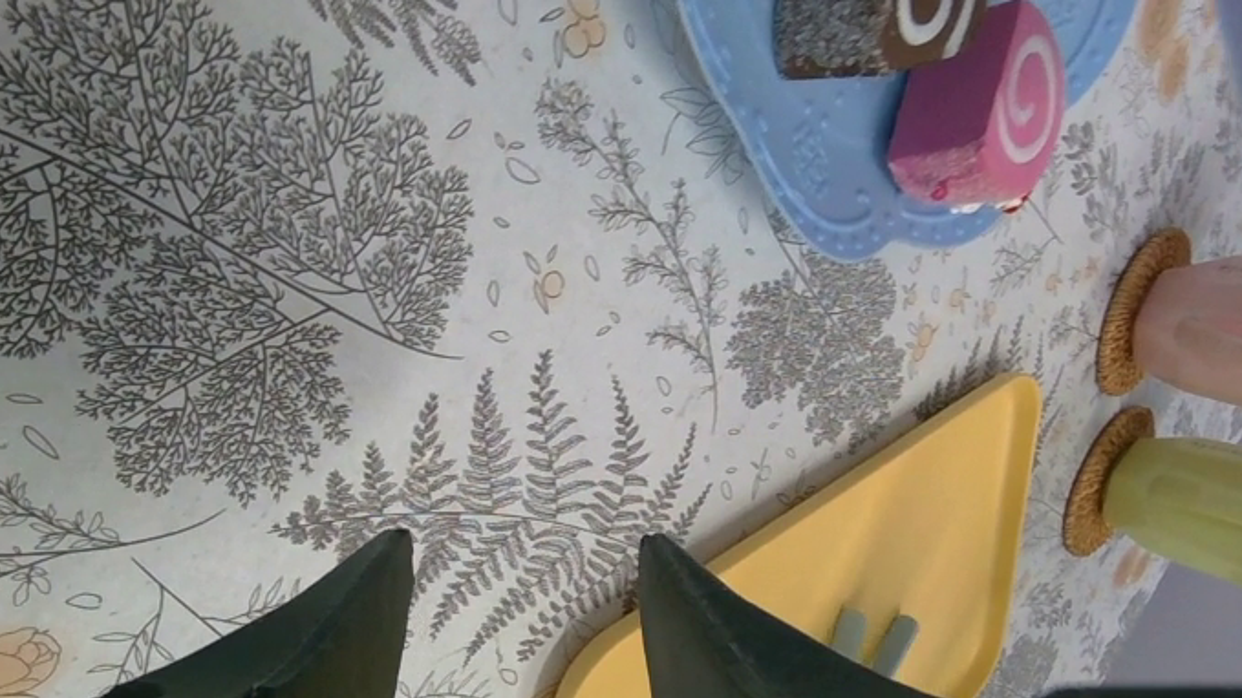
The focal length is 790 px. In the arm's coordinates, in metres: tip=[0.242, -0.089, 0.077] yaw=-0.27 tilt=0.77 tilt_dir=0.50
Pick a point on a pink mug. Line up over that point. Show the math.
Pink mug: pixel (1220, 333)
Going straight down, the gripper lands at: (371, 437)
Offset right in the picture ≈ 0.437 m
Offset up in the picture ≈ -0.017 m (measured in the arm's xy plane; from this camera angle, the point appears above the landing spot)
Picture right, in the arm's axes = (cos(yaw), sin(yaw)) = (cos(-0.27), sin(-0.27)) = (0.964, -0.267)
Picture up, in the arm's axes = (-sin(yaw), cos(yaw)) = (0.267, 0.964)
Move = offset right × picture right + offset up × picture up = 0.437 × (0.964, -0.267) + (-0.017) × (0.267, 0.964) = (0.417, -0.133) m
Target = tip + move = (0.242, -0.089) + (0.417, -0.133) = (0.659, -0.222) m
Distance to move = √(0.417² + (-0.133)²) = 0.438 m
Lined up already (within 0.02 m)? 0.438 ≥ 0.02, so no
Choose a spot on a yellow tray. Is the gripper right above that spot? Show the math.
Yellow tray: pixel (897, 543)
Going straight down, the gripper lands at: (371, 437)
Offset right in the picture ≈ 0.261 m
Offset up in the picture ≈ -0.108 m
Picture right, in the arm's axes = (cos(yaw), sin(yaw)) = (cos(-0.27), sin(-0.27)) = (0.964, -0.267)
Picture up, in the arm's axes = (-sin(yaw), cos(yaw)) = (0.267, 0.964)
Move = offset right × picture right + offset up × picture up = 0.261 × (0.964, -0.267) + (-0.108) × (0.267, 0.964) = (0.223, -0.174) m
Target = tip + move = (0.242, -0.089) + (0.223, -0.174) = (0.465, -0.263) m
Distance to move = √(0.223² + (-0.174)²) = 0.283 m
Lined up (within 0.02 m)? 0.283 ≥ 0.02, so no
